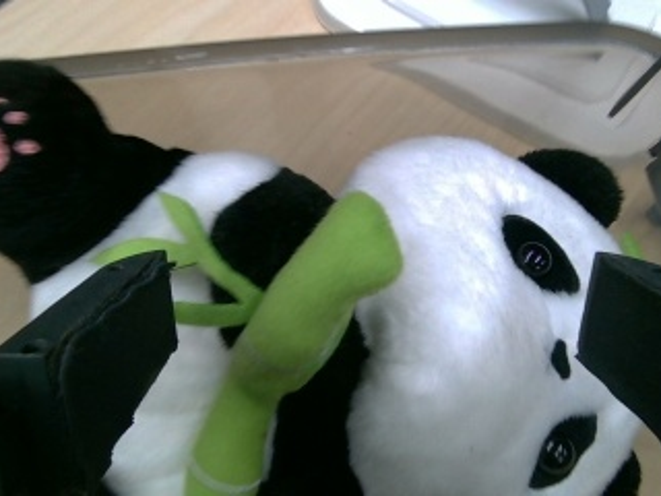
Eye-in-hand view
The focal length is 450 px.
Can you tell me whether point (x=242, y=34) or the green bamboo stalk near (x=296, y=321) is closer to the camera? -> the green bamboo stalk near (x=296, y=321)
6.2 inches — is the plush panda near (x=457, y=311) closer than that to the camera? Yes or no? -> yes
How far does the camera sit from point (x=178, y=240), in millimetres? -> roughly 115 millimetres
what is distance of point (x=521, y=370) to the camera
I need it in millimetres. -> roughly 104 millimetres
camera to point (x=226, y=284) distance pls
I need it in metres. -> roughly 0.103 metres
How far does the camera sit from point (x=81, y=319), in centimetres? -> roughly 6.6 centimetres
